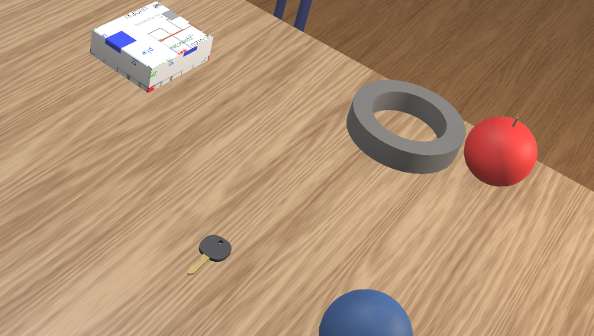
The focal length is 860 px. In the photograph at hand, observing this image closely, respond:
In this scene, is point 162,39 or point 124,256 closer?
point 124,256

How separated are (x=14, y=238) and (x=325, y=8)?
2295mm

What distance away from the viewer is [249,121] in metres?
0.813

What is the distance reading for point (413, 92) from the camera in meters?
0.869

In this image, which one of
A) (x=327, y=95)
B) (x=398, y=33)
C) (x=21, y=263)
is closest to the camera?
(x=21, y=263)

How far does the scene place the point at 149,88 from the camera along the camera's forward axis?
805mm

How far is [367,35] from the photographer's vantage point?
9.110 ft

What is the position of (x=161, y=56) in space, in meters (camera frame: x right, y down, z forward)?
(-0.127, -0.104, 0.806)

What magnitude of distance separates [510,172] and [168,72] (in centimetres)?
33.3

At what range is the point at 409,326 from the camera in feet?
1.955

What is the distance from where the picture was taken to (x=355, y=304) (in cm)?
58.8

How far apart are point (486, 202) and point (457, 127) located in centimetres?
8.4

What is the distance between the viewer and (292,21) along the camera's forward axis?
2.736 metres

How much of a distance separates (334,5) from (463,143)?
81.48 inches

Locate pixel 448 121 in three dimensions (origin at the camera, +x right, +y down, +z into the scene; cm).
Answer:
(14.9, -4.5, 84.5)

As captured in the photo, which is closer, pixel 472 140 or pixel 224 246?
pixel 224 246

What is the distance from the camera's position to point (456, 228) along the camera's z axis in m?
0.767
